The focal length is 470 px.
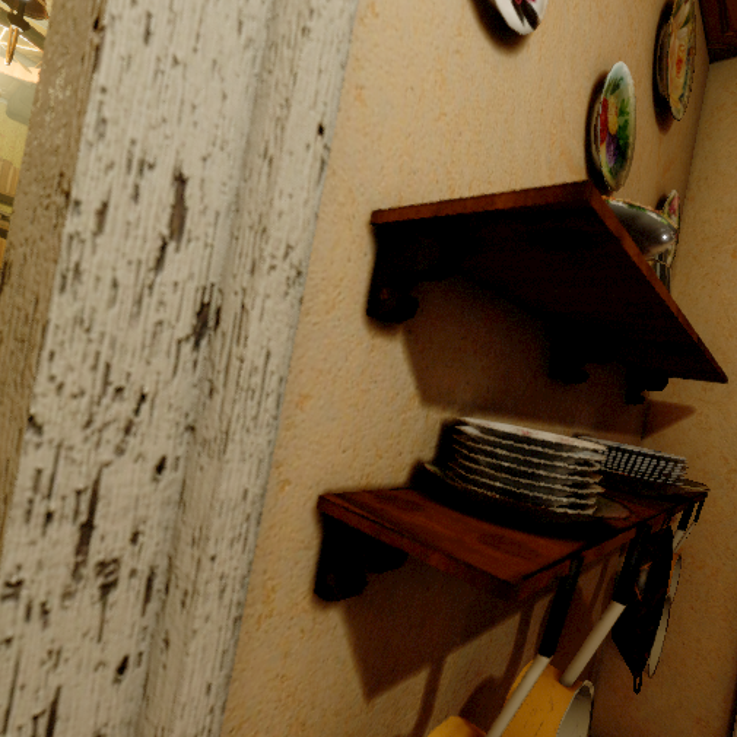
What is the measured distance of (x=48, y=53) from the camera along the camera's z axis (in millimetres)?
503

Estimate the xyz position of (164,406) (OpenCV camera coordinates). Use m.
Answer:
(-0.20, 0.04, 0.45)

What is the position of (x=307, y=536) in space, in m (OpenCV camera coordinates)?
(-0.08, 0.23, 0.63)

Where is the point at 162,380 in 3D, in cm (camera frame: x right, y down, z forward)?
(-20, 1, 45)

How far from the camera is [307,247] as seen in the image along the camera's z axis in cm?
49

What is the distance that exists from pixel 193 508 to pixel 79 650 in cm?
15

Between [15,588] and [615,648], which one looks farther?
[615,648]

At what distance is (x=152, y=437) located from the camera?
1.46ft

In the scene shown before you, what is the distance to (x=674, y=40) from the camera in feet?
5.12

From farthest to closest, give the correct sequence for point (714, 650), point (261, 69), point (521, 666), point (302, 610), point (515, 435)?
point (714, 650) > point (521, 666) > point (515, 435) > point (302, 610) > point (261, 69)

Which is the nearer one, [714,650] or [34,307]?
[34,307]

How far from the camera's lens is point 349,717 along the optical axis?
29.3 inches

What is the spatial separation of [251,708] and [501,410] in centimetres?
69

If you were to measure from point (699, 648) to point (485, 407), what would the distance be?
5.43 feet

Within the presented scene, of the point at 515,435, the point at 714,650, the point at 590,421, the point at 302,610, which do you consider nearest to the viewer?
the point at 302,610

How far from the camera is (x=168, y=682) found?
1.48 feet

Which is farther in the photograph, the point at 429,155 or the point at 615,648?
the point at 615,648

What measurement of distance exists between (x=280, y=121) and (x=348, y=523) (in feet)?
1.51

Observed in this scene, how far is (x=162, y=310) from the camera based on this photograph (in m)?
0.44

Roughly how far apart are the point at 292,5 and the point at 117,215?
278 mm

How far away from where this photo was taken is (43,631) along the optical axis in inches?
15.5

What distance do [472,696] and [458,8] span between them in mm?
1369

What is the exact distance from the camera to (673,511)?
1.10m
